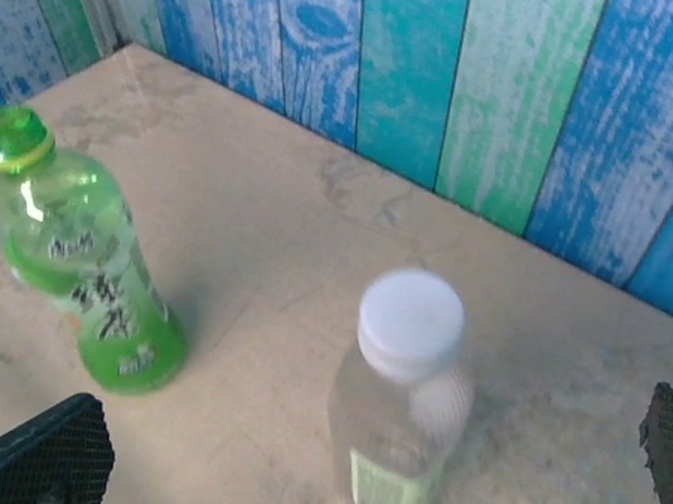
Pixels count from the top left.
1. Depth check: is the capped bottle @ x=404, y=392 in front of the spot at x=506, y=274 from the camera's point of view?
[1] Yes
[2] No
[1] Yes
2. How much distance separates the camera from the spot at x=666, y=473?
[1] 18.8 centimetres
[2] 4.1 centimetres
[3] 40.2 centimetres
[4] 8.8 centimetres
[4] 8.8 centimetres
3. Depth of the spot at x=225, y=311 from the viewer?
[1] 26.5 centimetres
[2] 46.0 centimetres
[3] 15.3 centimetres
[2] 46.0 centimetres
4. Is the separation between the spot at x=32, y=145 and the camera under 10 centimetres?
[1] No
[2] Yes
[1] No
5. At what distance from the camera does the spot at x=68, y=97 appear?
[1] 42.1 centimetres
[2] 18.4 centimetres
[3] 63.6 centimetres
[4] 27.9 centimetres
[3] 63.6 centimetres
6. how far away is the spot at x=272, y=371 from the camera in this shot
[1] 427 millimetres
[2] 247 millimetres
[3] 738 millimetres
[1] 427 millimetres
